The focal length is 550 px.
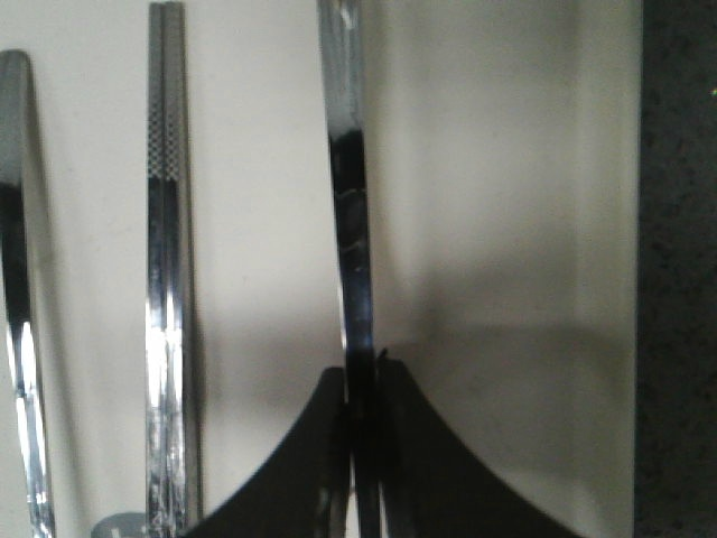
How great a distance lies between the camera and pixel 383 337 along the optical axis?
129mm

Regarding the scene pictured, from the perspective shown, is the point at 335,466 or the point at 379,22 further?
the point at 379,22

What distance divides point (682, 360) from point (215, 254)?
0.354 ft

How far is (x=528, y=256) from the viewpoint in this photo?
0.400ft

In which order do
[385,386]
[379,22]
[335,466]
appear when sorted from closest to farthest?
1. [335,466]
2. [385,386]
3. [379,22]

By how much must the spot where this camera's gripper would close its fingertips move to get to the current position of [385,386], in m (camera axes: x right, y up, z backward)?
(0.003, 0.008, 0.015)

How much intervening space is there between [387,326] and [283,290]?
0.085 feet

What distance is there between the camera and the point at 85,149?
136 mm

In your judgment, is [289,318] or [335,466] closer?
[335,466]

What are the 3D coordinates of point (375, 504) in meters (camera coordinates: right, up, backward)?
(0.004, -0.051, -0.114)

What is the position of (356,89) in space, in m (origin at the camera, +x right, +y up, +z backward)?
(0.000, 0.037, -0.123)

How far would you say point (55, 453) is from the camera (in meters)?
0.145

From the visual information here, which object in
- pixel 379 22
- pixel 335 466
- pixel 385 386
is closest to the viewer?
pixel 335 466

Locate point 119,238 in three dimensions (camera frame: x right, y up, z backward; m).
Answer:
(-0.058, 0.004, -0.137)

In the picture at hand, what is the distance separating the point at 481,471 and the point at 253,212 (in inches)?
3.16

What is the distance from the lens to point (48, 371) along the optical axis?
143mm

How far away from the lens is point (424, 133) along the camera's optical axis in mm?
124

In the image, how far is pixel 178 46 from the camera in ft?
0.424

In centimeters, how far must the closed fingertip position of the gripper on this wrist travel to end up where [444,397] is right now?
2.1

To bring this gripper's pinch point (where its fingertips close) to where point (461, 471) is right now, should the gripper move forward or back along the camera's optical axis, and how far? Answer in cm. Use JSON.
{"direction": "back", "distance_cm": 4.2}

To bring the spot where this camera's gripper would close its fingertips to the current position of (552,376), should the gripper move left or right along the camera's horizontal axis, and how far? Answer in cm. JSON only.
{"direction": "right", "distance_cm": 4.1}

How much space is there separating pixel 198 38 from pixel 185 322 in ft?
0.220

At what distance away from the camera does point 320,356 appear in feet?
0.433

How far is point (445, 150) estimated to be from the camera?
0.123 meters

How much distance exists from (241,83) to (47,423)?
100mm

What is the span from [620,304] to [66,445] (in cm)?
14.0

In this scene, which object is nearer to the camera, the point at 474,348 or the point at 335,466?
the point at 335,466
